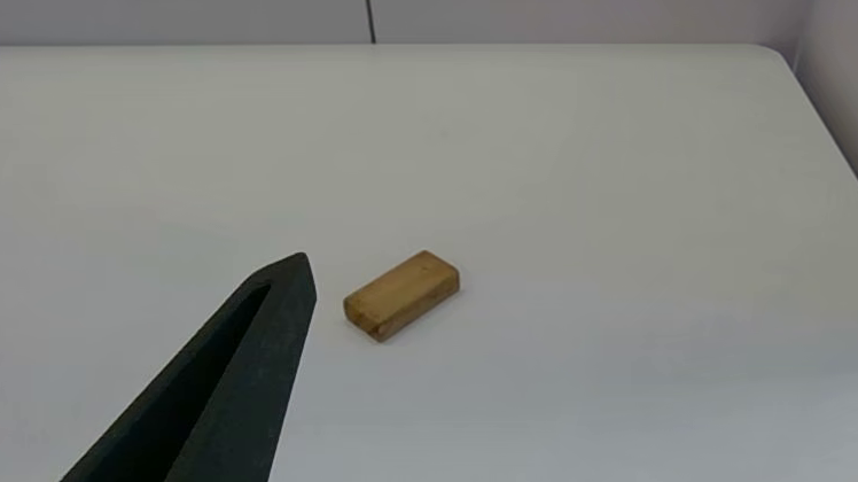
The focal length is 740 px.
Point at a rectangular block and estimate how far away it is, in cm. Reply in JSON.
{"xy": [403, 293], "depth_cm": 39.6}
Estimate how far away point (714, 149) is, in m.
0.543
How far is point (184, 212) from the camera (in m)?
0.480
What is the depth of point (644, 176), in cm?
51.5
